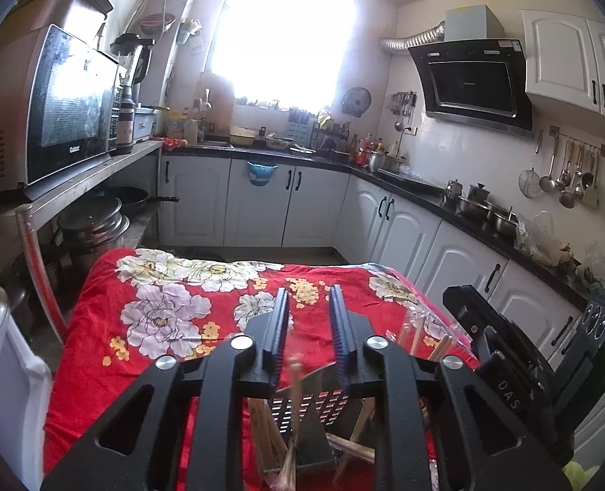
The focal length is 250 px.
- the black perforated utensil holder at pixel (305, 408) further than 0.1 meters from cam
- Yes.
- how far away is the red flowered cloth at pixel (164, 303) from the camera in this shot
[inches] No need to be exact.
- Somewhere near 15 inches.
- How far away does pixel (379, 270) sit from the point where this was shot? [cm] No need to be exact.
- I'd say 70 centimeters.
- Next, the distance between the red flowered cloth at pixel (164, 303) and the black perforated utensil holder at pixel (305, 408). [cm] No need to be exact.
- Somewhere around 31 centimeters.
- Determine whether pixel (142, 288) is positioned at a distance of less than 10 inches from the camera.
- No.
